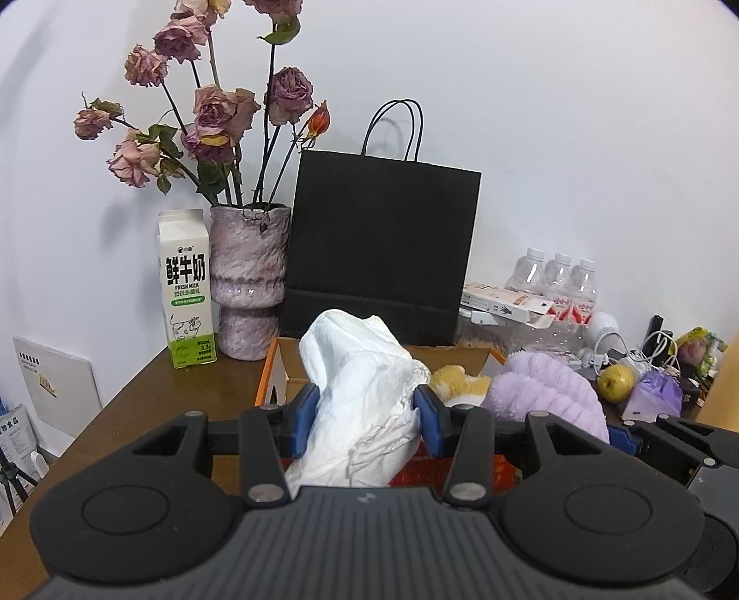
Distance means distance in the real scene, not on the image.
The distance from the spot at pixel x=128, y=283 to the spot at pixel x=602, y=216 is 38.6 in.
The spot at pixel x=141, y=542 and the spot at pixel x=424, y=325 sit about 18.7 in from each other.
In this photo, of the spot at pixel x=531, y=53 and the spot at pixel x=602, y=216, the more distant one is the spot at pixel x=602, y=216.
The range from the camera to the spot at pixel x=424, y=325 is 19.6 in.
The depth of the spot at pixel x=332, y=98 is 19.5 in.
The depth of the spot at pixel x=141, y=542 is 1.5 in.
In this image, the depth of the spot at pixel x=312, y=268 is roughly 18.8 in.
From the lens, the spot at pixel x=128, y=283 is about 23.7 in away.
